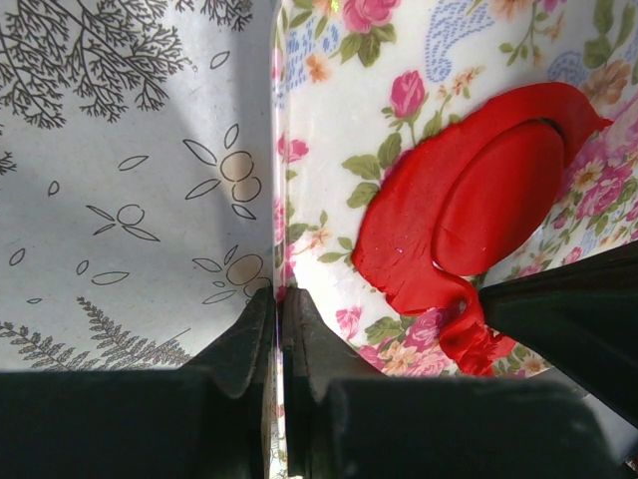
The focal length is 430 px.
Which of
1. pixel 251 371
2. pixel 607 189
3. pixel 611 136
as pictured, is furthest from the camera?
pixel 607 189

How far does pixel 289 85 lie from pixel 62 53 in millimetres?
51

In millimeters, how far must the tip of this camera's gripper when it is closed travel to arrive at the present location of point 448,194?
67

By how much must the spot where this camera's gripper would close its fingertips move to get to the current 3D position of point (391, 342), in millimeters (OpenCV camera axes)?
(45, 27, 48)

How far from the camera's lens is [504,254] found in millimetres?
187

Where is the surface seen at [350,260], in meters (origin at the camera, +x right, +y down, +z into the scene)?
(0.011, 0.008, 0.154)

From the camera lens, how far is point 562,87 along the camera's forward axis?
150mm

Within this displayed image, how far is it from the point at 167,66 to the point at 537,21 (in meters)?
0.110

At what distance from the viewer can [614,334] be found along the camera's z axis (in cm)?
16.3

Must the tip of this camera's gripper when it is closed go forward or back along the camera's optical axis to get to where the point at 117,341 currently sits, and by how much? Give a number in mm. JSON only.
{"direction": "back", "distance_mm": 18}

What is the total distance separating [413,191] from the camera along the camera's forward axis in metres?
0.145

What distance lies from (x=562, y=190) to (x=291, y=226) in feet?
0.412

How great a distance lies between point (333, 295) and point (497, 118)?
82 millimetres

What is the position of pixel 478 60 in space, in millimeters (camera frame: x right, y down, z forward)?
(48, -54, 132)

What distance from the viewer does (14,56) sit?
3.20 inches

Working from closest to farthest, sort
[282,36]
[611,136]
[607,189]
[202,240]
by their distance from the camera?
[282,36] < [202,240] < [611,136] < [607,189]

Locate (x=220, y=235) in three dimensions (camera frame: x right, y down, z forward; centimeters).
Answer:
(-2.9, -0.1, 12.5)

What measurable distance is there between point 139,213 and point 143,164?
0.55 inches

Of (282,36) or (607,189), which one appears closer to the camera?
(282,36)

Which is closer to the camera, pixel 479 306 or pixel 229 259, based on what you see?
pixel 229 259

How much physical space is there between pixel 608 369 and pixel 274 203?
14.8cm

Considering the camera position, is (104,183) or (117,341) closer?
(104,183)

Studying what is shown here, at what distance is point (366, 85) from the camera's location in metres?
0.119

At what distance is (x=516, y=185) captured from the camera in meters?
0.164

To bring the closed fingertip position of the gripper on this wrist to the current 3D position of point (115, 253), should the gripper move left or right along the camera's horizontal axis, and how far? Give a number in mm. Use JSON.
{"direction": "left", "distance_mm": 44}

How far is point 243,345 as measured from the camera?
0.292ft

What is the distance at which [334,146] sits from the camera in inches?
4.92
